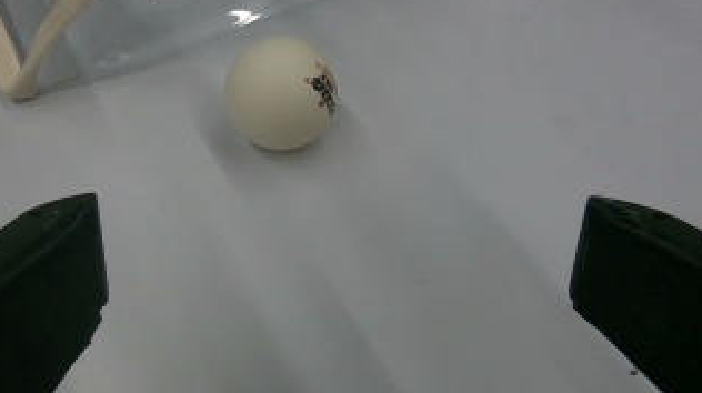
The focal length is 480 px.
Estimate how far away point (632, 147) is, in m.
0.19
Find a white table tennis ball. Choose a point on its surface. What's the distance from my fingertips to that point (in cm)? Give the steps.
Where the fingertips would meet: at (335, 209), depth ≈ 11.2 cm
White table tennis ball: at (278, 81), depth ≈ 15.6 cm
Ahead = object depth − fingertip depth = 15.6 − 11.2 = 4.4 cm
Right of the fingertips ≈ -1.5 cm
Down from the fingertips ≈ -3.9 cm
Total distance = √(ahead² + right² + down²) = √(4.4² + (-1.5)² + (-3.9)²) = 6.1 cm
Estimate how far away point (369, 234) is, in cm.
16.5
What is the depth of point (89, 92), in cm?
19.4
